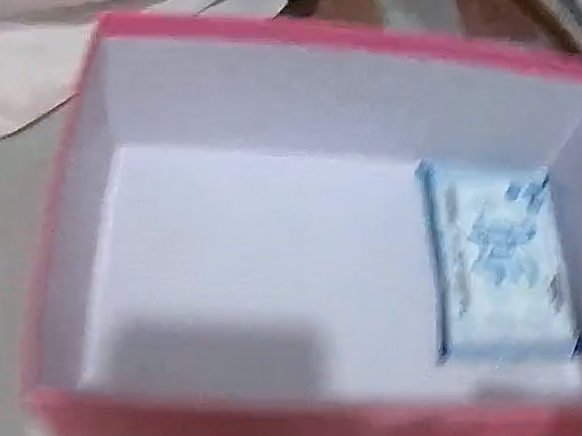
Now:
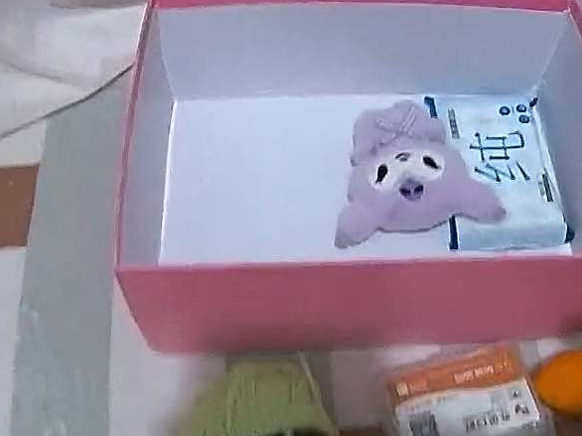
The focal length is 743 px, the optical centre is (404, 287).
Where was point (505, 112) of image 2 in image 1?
[512, 196]
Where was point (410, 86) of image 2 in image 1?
[404, 154]
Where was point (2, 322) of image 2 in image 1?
out of view
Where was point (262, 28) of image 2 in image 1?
[233, 69]
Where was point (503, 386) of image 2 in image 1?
out of view
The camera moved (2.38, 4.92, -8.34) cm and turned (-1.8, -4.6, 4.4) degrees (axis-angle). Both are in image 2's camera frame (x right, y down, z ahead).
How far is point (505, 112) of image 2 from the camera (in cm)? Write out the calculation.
In image 1: (512, 196)
Lens distortion: small
With the camera's turn undone = (512, 196) rotated by (1.8, 4.6, -4.4) degrees = (566, 160)
Disparity in x = 566 - 505 = 61 px
Pixels from centre = 566 - 404 = 162 px
Depth = (focal length * move right - pixels from centre * move ahead) / disparity = (743 * 2.38 - 162 * (-8.34)) / 61 = (1768.34 - (-1351.08)) / 61 = 3119.42 / 61 = 51.1 cm
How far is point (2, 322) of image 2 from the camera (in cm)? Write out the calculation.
In image 1: out of view, so can't triangulate
Depth ≈ 42.0 cm
